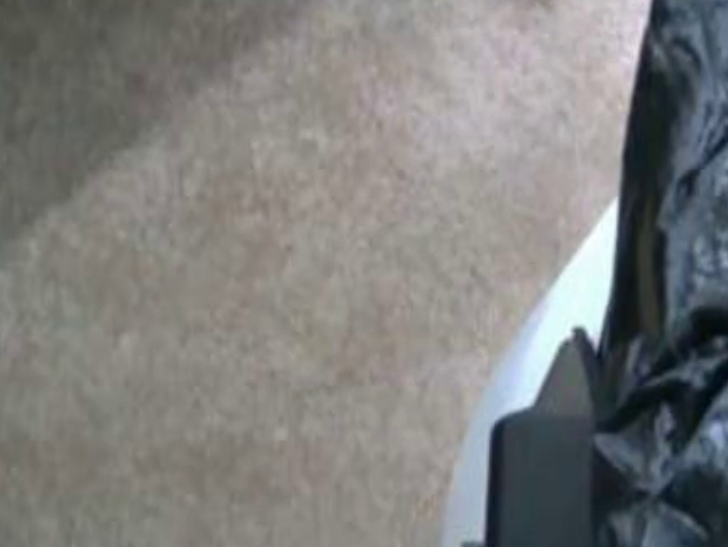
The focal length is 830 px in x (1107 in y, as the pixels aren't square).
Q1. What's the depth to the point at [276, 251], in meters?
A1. Roughly 0.552 meters.

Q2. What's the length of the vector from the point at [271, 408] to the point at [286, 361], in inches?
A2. 1.1 inches

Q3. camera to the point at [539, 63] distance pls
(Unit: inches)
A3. Close to 27.2 inches.

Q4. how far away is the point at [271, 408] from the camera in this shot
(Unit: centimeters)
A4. About 50.0 centimeters from the camera.

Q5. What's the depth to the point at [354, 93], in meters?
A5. It's roughly 0.631 meters from the lens.

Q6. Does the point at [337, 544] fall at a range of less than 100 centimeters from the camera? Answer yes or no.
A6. yes

